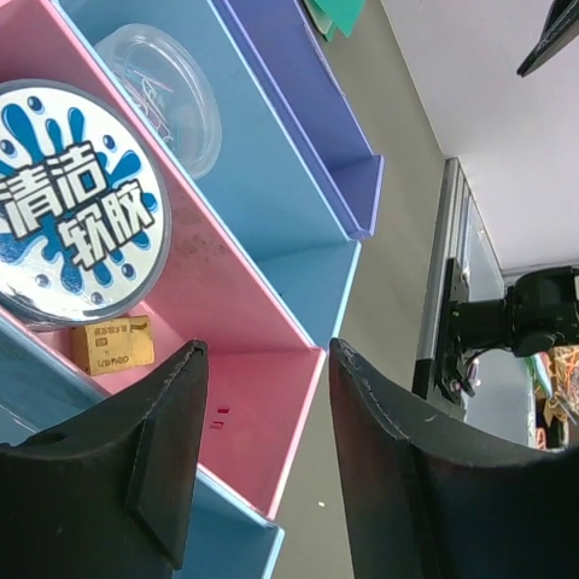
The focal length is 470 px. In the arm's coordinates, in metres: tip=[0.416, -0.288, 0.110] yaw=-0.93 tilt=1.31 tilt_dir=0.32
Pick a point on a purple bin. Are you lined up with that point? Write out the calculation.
Purple bin: at (273, 35)
Spot straight below the gripper: (126, 369)
Error right in the image ≈ 0.047 m
Error up in the image ≈ 0.183 m
Image right, in the arm's axes = (cos(yaw), sin(yaw)) = (cos(-0.93), sin(-0.93)) = (0.598, -0.802)
Image up, in the arm's axes = (-sin(yaw), cos(yaw)) = (0.802, 0.598)
Move = error right × image right + error up × image up = 0.047 × (0.598, -0.802) + 0.183 × (0.802, 0.598) = (0.175, 0.072) m
New position = tip + move = (0.416, -0.288) + (0.175, 0.072) = (0.591, -0.216) m
Distance to move = √(0.175² + 0.072²) = 0.189 m
Lined up (within 0.02 m)? 0.189 ≥ 0.02, so no
